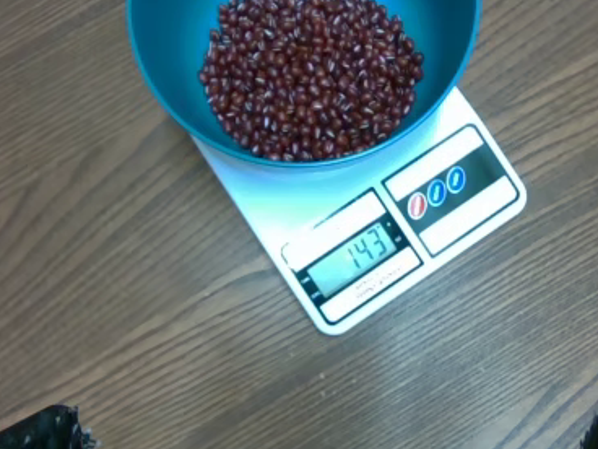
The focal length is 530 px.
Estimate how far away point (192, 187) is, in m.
0.339
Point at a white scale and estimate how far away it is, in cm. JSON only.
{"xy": [363, 223], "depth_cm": 31.5}
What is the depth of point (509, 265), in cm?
33.1
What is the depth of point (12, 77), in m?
0.352
